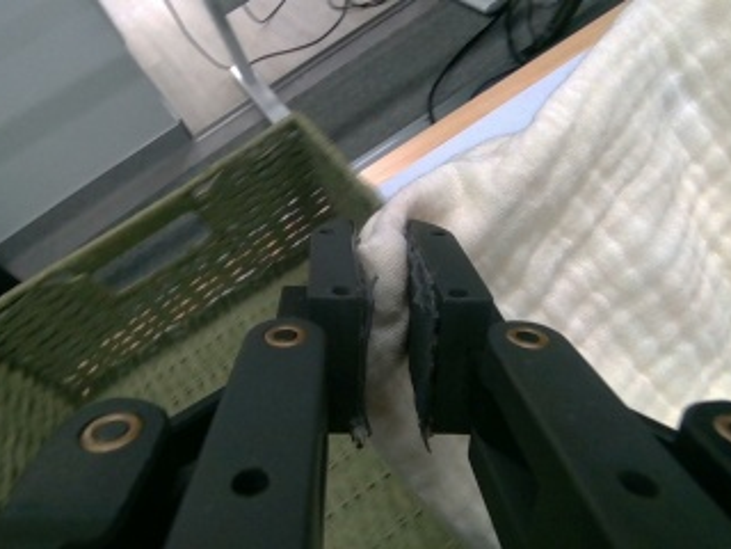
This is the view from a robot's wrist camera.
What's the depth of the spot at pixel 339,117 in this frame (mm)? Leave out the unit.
1537
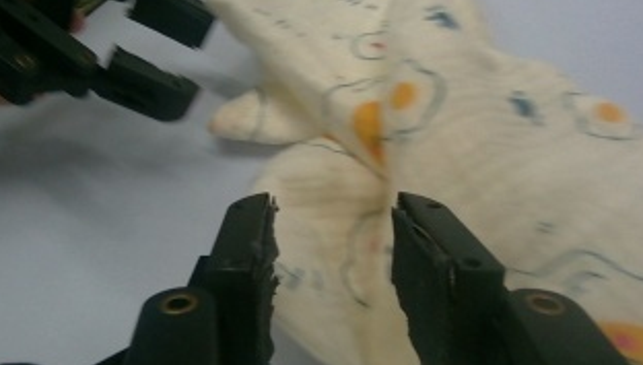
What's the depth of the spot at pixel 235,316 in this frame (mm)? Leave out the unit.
74
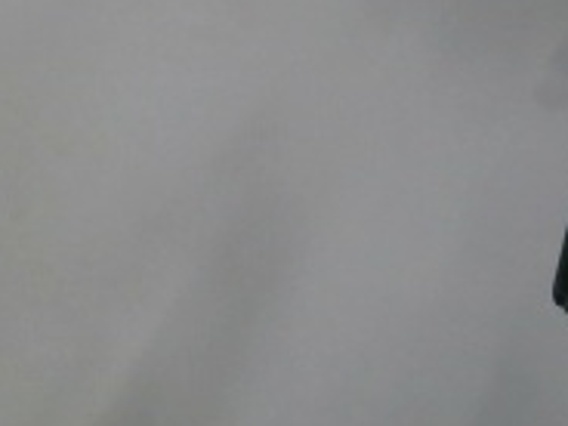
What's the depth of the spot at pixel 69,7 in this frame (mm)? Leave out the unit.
217
